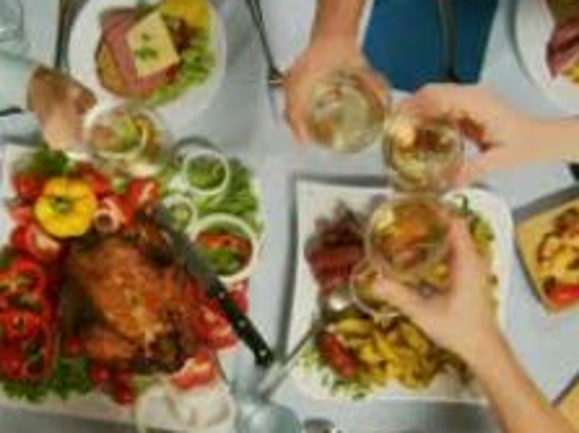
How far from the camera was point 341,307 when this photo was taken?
1684mm

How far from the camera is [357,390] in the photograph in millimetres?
1669

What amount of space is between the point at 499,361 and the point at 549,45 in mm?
481

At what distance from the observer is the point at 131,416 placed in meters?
1.63

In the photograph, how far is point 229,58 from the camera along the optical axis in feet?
5.80

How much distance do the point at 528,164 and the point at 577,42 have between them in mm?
192

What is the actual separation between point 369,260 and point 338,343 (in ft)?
0.39

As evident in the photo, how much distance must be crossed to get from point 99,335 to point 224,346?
0.17 m

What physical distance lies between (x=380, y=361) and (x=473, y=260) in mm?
185

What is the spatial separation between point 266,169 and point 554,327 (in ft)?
1.47

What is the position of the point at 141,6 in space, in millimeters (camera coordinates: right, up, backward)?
(-207, 291, -1748)

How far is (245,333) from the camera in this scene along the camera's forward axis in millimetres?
1625

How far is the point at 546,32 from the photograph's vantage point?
180cm

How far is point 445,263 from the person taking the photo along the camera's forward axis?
1.60 m

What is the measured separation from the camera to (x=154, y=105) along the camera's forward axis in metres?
1.71

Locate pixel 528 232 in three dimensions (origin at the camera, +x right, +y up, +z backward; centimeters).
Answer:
(32, -2, -173)

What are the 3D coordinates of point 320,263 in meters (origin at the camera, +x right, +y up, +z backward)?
(0.04, -0.06, -1.69)

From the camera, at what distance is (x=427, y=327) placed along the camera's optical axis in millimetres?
1601
